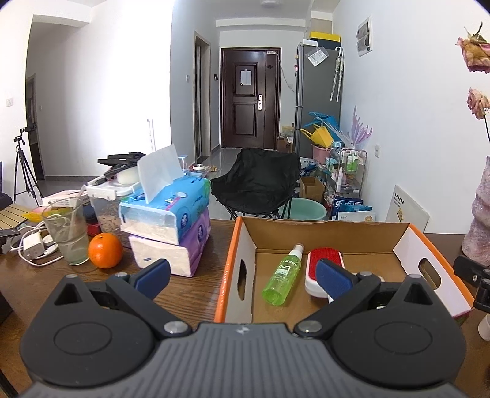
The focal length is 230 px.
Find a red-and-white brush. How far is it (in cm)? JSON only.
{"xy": [314, 292], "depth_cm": 25.8}
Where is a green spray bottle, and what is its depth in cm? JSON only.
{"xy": [279, 285], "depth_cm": 28.5}
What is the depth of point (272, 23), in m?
3.232
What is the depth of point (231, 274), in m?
0.253
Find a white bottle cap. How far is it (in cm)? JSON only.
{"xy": [298, 249], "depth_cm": 36.4}
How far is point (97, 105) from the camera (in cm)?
237.2
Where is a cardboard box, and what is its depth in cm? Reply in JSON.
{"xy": [390, 250], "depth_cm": 37.8}
